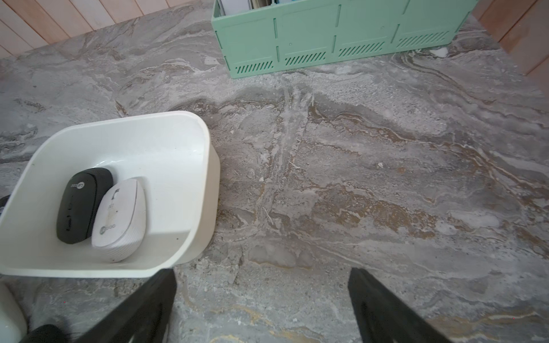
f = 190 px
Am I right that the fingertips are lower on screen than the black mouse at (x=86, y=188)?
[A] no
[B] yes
B

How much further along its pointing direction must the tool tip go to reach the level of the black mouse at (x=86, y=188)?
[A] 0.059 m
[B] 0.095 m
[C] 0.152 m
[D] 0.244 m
C

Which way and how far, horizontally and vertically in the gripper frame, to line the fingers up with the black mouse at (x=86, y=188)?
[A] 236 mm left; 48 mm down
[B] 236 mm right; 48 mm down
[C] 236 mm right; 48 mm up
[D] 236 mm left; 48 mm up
A

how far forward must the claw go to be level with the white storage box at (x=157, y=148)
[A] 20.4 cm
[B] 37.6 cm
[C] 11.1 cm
A

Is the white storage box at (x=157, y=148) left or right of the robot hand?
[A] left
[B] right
A

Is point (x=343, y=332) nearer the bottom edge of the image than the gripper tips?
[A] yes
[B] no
A

